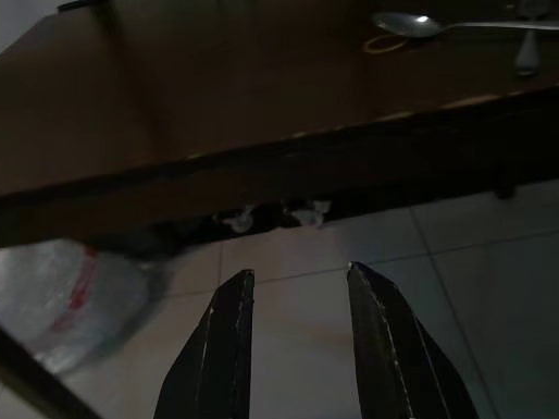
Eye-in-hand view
Question: Quick one: depth of the spot at (x=215, y=373)? (in cm) No need to be exact. Digits only.
Answer: 7

Question: Estimate the distance between the camera and the spot at (x=60, y=282). (in cm) No need to be exact. Digits only.
Answer: 103

Question: Straight-line distance, the spot at (x=215, y=373) to the spot at (x=450, y=309)? (in cm) No need to be exact. Digits only.
Answer: 100

